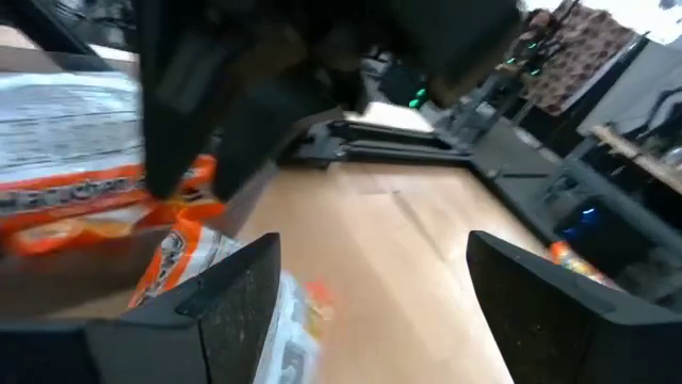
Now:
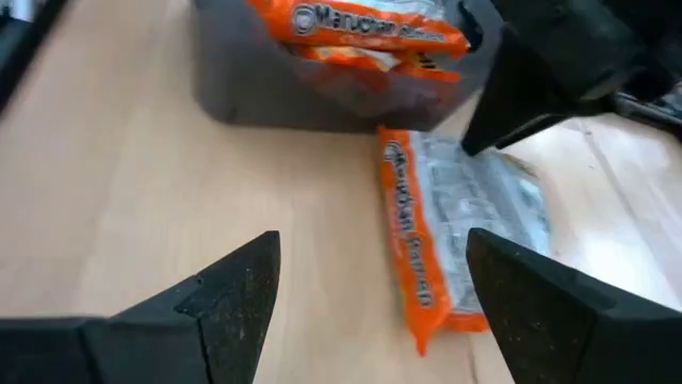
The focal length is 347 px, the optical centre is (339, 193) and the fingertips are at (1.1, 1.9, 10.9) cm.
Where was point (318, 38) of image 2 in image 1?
[17, 224]
